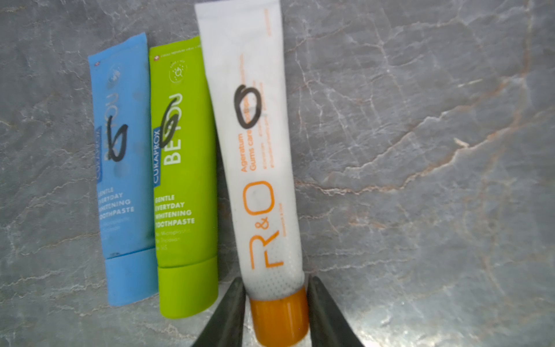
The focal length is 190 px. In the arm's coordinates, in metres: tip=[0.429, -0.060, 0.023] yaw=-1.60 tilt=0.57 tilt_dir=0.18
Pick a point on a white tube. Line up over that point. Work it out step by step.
White tube: pixel (258, 150)
Going straight down, the gripper lands at: (276, 284)
Gap right in the picture ≈ -0.006 m
Gap up in the picture ≈ 0.060 m
Picture right, in the arm's axes = (cos(yaw), sin(yaw)) = (cos(-1.60), sin(-1.60)) = (-0.029, -1.000)
Picture up, in the arm's axes = (-sin(yaw), cos(yaw)) = (1.000, -0.029)
Move = gap right · picture right + gap up · picture up = -0.006 · (-0.029, -1.000) + 0.060 · (1.000, -0.029) = (0.060, 0.004) m
Target = tip + move = (0.429, -0.060) + (0.060, 0.004) = (0.489, -0.056) m
Length of the move = √(0.060² + 0.004²) = 0.060 m
Lined up before moving (within 0.02 m)? 0.060 ≥ 0.02, so no
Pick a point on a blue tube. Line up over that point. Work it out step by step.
Blue tube: pixel (122, 180)
Going straight down, the gripper lands at: (276, 284)
Gap right in the picture ≈ -0.083 m
Gap up in the picture ≈ 0.049 m
Picture right, in the arm's axes = (cos(yaw), sin(yaw)) = (cos(-1.60), sin(-1.60)) = (-0.029, -1.000)
Picture up, in the arm's axes = (-sin(yaw), cos(yaw)) = (1.000, -0.029)
Move = gap right · picture right + gap up · picture up = -0.083 · (-0.029, -1.000) + 0.049 · (1.000, -0.029) = (0.051, 0.082) m
Target = tip + move = (0.429, -0.060) + (0.051, 0.082) = (0.480, 0.022) m
Length of the move = √(0.051² + 0.082²) = 0.097 m
Lined up before moving (within 0.02 m)? 0.097 ≥ 0.02, so no
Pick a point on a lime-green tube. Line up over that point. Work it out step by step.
Lime-green tube: pixel (183, 180)
Going straight down, the gripper lands at: (276, 284)
Gap right in the picture ≈ -0.047 m
Gap up in the picture ≈ 0.049 m
Picture right, in the arm's axes = (cos(yaw), sin(yaw)) = (cos(-1.60), sin(-1.60)) = (-0.029, -1.000)
Picture up, in the arm's axes = (-sin(yaw), cos(yaw)) = (1.000, -0.029)
Move = gap right · picture right + gap up · picture up = -0.047 · (-0.029, -1.000) + 0.049 · (1.000, -0.029) = (0.050, 0.046) m
Target = tip + move = (0.429, -0.060) + (0.050, 0.046) = (0.479, -0.014) m
Length of the move = √(0.050² + 0.046²) = 0.068 m
Lined up before moving (within 0.02 m)? 0.068 ≥ 0.02, so no
